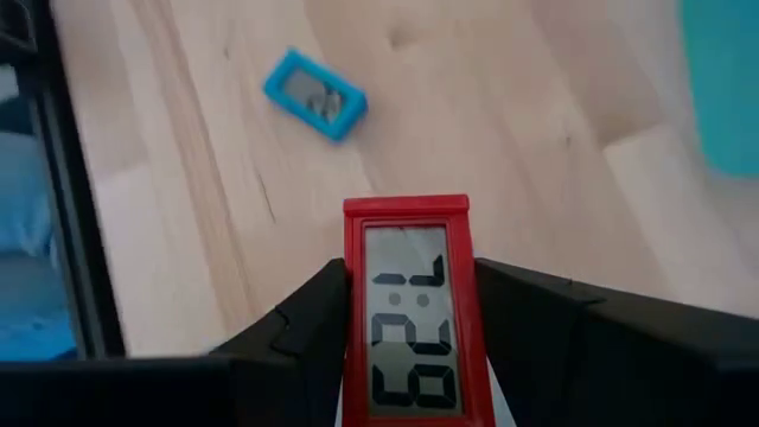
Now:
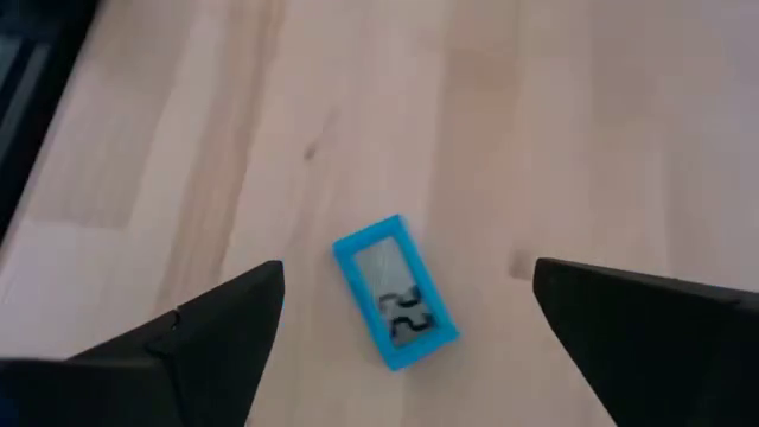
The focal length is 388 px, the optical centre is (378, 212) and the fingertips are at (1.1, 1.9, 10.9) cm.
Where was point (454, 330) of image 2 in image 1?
[361, 93]
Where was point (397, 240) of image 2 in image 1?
[303, 68]
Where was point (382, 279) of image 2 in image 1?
[303, 91]
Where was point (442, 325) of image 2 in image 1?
[351, 96]
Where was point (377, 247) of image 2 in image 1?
[292, 77]
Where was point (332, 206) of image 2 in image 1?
[258, 75]
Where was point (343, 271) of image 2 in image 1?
[279, 103]
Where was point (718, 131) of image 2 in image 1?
out of view
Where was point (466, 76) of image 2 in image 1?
out of view
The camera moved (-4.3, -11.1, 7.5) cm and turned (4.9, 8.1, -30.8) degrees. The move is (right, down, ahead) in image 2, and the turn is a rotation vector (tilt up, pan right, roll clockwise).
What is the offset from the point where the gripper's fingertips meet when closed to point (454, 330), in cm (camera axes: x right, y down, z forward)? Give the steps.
Same point in image 1: (361, 93)
Lens distortion: small
Without the rotation = (361, 93) rotated by (-4.9, -8.1, 30.8) degrees = (363, 120)
Disparity in y = 120 - 330 = -210 px
Pixels from centre = 120 - 212 = -92 px
Depth = (focal length * move down - pixels from centre * move ahead) / disparity = (388 * (-11.1) - (-92) * 7.5) / (-210) = (-4306.8 - (-690)) / (-210) = -3616.8 / (-210) = 17.2 cm
Right of the camera = (x - centre x) * depth / focal length = (454 - 378) * 17.2 / 388 = 3.4 cm
Down from the camera = (y - centre y) * depth / focal length = (330 - 212) * 17.2 / 388 = 5.2 cm
Offset = (right, down, depth) - fingertips = (3.4, 5.2, 17.2) - (1.1, 1.9, 10.9) = (2.3, 3.3, 6.3) cm
Would closing now pinch that exact spot? no
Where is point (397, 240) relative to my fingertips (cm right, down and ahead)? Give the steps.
Same point in image 1: (303, 68)
Lens distortion: small
Without the rotation = (303, 68) rotated by (-4.9, -8.1, 30.8) degrees = (327, 68)
Disparity in y = 68 - 240 = -172 px
Pixels from centre = 68 - 212 = -144 px
Depth = (focal length * move down - pixels from centre * move ahead) / disparity = (388 * (-11.1) - (-144) * 7.5) / (-172) = (-4306.8 - (-1080)) / (-172) = -3226.8 / (-172) = 18.8 cm
Right of the camera = (x - centre x) * depth / focal length = (397 - 378) * 18.8 / 388 = 0.9 cm
Down from the camera = (y - centre y) * depth / focal length = (240 - 212) * 18.8 / 388 = 1.4 cm
Offset = (right, down, depth) - fingertips = (0.9, 1.4, 18.8) - (1.1, 1.9, 10.9) = (-0.2, -0.5, 7.9) cm
Would closing now pinch that exact spot? no
